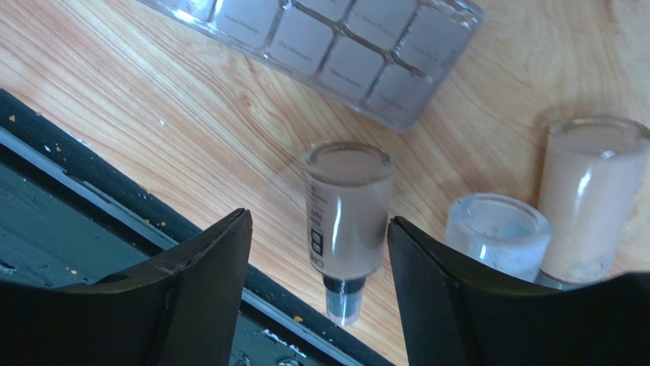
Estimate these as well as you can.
Depth estimate for the black rail near (76,191), please.
Options: 17.8cm | 31.1cm
17.8cm

What depth does the camera see the gridded palette near (328,46) at?
Options: 11.9cm | 7.4cm
11.9cm

From the tan tube near (349,209), how far is the gridded palette near (328,46)?
Options: 6.2cm | 4.1cm | 9.1cm | 13.6cm
6.2cm

What's the depth to pixel (310,146)?
Options: 15.3cm | 7.1cm
15.3cm

